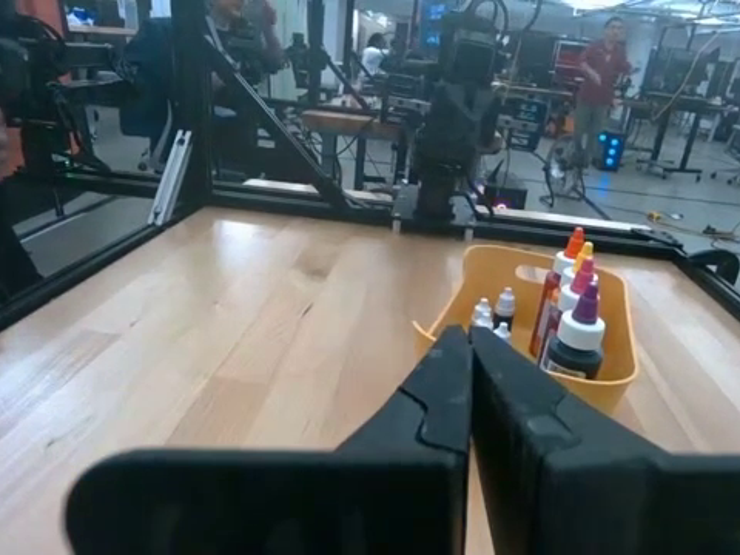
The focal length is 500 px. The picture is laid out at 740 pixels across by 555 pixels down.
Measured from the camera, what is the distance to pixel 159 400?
363 mm

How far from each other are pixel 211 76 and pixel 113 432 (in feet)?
1.743

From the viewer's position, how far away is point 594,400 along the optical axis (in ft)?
0.927

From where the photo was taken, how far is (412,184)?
791 millimetres

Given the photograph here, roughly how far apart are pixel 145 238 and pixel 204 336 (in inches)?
10.28

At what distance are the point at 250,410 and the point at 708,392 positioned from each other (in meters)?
0.378

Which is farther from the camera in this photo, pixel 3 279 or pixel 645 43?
pixel 645 43

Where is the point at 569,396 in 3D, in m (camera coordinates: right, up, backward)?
(0.029, -0.018, -0.072)

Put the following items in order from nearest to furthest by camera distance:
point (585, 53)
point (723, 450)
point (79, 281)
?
point (723, 450) < point (79, 281) < point (585, 53)

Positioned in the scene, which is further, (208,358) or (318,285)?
(318,285)

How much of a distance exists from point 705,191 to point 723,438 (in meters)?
4.324

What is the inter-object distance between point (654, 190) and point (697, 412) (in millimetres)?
4047

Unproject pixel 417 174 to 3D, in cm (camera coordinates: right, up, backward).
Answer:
(7.1, 15.3, -74.6)

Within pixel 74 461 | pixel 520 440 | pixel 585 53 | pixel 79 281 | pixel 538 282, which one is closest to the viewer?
pixel 520 440

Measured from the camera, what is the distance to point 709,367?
44.6cm

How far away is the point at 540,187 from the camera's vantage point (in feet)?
11.472

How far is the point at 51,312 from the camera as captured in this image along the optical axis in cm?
46.5

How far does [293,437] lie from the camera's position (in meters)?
0.337

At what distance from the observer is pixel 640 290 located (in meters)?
0.603

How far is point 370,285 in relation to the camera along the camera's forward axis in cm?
55.9

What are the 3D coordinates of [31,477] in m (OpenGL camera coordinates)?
(-0.189, -0.112, -0.296)

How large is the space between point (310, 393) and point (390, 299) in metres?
0.180
